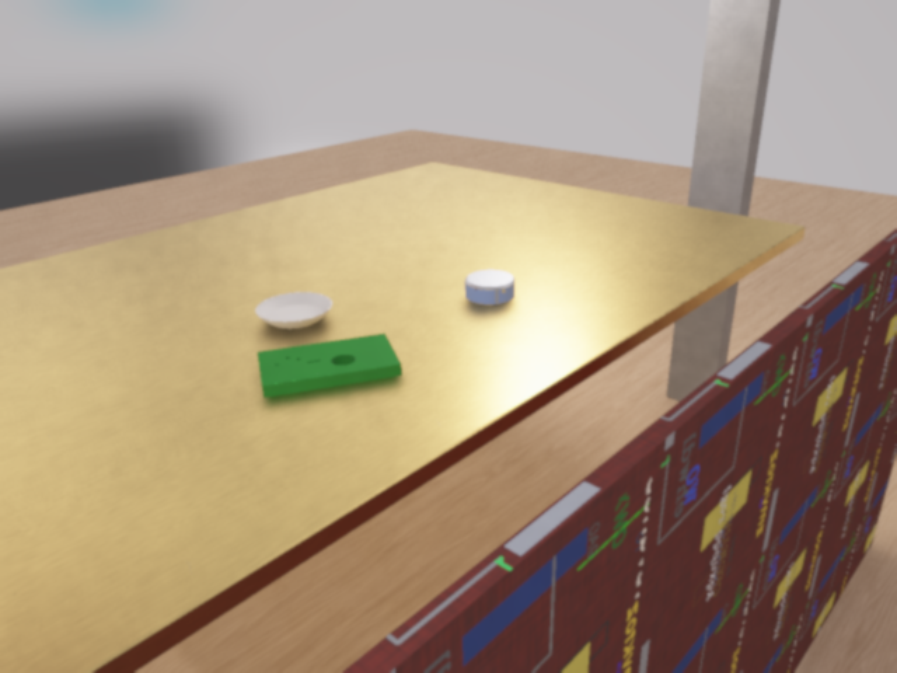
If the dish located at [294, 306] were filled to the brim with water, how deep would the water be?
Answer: 1.6 centimeters
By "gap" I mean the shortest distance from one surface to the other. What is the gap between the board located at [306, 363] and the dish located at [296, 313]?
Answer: 8.3 centimeters
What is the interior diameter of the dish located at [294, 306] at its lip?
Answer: 11.8 centimeters
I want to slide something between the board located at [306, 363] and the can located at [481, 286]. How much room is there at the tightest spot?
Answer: 19.6 centimeters
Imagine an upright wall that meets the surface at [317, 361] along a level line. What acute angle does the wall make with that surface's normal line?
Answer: 0 degrees
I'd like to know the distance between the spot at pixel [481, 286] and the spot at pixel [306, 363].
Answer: 34.1 centimeters
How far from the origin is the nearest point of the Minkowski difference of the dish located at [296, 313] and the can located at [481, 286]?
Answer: 22.3 centimeters
